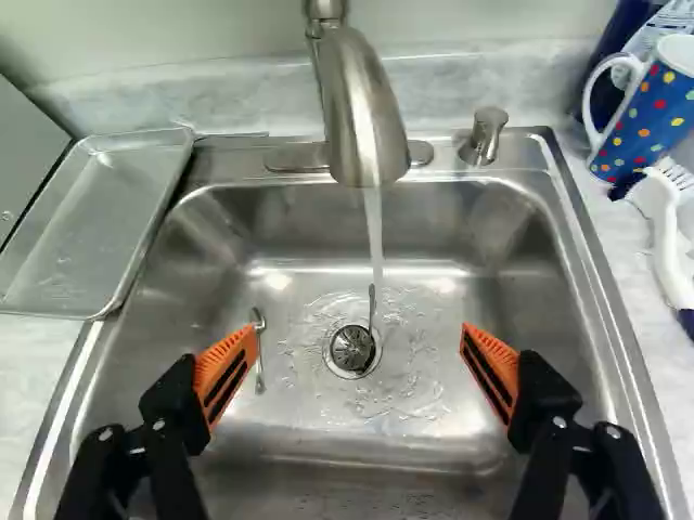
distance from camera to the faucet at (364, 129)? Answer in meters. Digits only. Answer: 0.147
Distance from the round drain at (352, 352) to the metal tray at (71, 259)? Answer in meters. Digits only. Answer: 0.457
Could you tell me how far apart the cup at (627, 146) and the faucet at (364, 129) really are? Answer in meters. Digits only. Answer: 0.366
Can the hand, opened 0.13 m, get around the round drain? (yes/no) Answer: yes
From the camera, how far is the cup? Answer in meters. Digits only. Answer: 0.303
